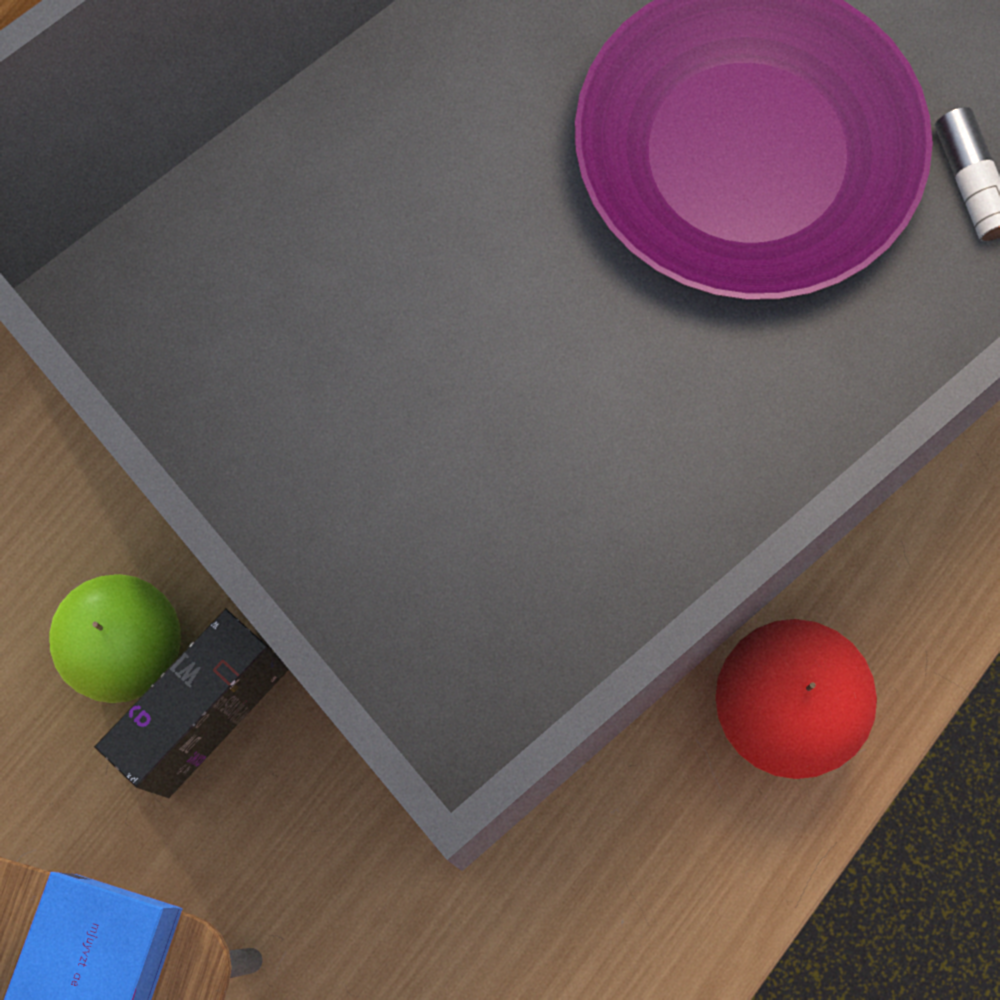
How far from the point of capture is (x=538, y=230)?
842 millimetres

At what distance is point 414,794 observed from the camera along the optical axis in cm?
60.2

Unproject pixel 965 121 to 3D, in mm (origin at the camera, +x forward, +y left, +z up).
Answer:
(833, -248, 201)

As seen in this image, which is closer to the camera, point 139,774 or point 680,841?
point 139,774

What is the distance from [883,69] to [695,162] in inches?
4.42

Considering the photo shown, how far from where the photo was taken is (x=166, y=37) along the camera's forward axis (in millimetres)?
756

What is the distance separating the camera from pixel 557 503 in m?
0.80

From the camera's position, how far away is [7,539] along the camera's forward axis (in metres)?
0.81

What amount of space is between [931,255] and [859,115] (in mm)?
86

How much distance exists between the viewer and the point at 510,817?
67.8 cm

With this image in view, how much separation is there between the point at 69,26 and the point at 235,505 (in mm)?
246

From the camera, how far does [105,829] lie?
2.517 feet

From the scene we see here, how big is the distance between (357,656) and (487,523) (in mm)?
94

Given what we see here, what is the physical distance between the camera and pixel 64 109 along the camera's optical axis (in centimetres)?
74.4

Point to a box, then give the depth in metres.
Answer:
(192, 707), 0.712 metres

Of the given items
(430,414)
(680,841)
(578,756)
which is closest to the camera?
(578,756)

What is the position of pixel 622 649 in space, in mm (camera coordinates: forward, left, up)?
(784, -61, -75)

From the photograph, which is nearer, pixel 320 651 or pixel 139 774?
pixel 139 774
